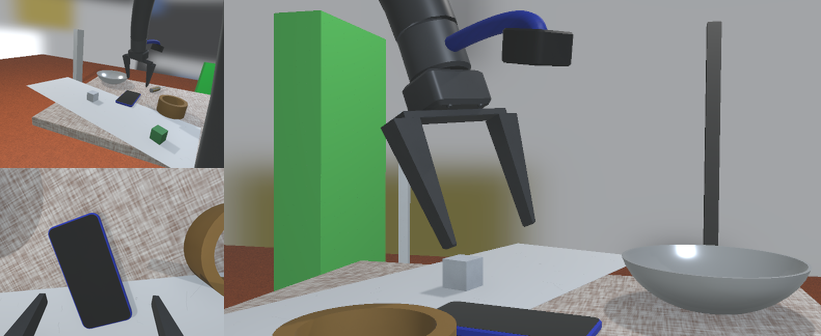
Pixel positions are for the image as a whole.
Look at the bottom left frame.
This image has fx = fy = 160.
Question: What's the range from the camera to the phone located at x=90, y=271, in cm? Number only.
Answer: 20.7

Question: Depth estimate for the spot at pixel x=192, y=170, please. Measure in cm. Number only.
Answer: 18.4

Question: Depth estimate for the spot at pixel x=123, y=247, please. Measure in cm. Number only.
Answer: 20.6

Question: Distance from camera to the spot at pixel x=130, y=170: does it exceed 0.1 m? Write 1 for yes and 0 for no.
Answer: 1

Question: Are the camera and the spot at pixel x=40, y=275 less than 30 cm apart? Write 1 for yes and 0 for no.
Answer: 1

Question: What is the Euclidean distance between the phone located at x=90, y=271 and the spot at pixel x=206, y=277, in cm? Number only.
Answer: 12.7

